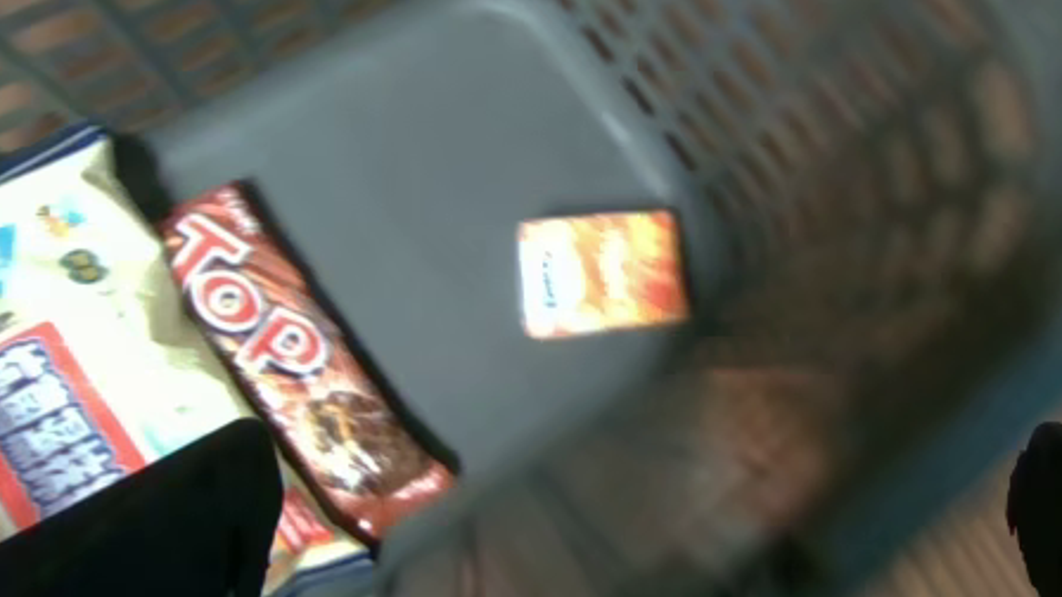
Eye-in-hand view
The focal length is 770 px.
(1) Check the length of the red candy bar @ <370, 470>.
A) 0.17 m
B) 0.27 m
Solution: A
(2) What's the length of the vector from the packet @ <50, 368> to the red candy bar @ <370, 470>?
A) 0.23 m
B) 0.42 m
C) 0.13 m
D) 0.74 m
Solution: C
